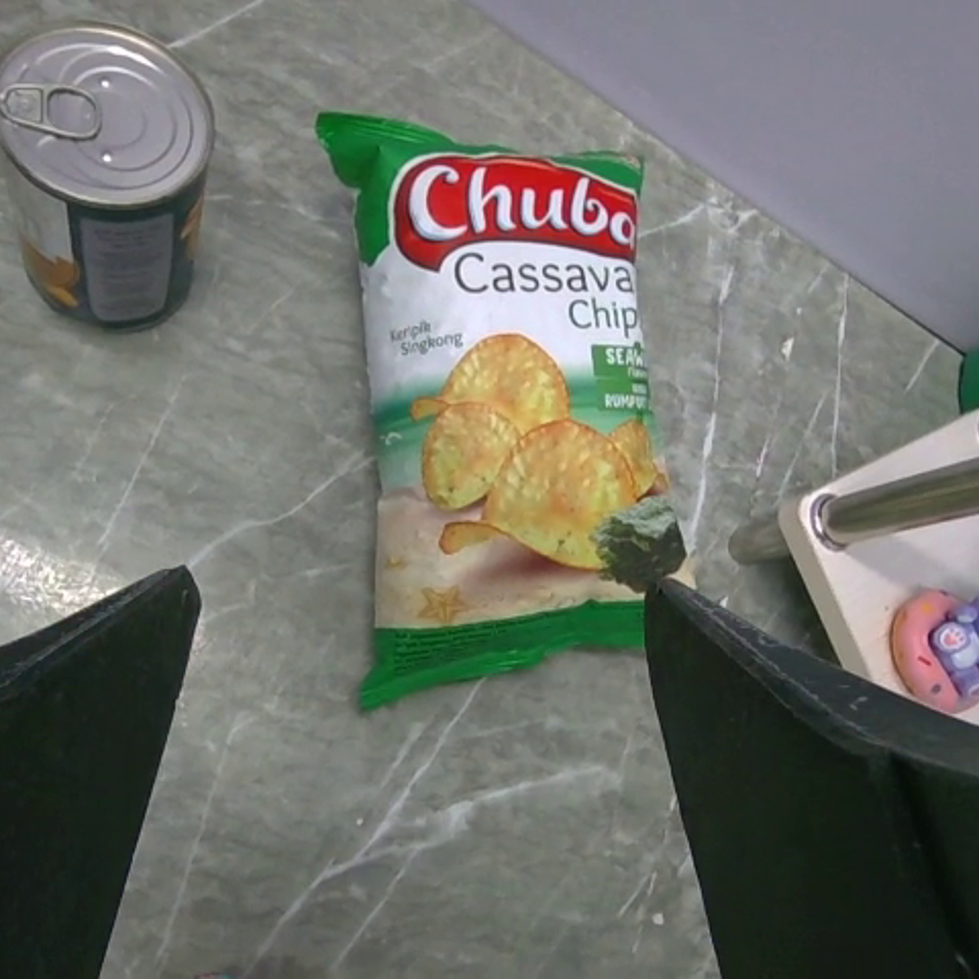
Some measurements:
Determine whether the chip bag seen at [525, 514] is within 14 inches of the end-effector fingertips.
[a] No
[b] Yes
-> [b] Yes
How should I move, left or right, to get my gripper in line with the dark metal can?
[a] left
[b] right
-> [a] left
how far do the fingers have to go forward to get to the dark metal can
[a] 5 inches
[b] 8 inches
-> [b] 8 inches
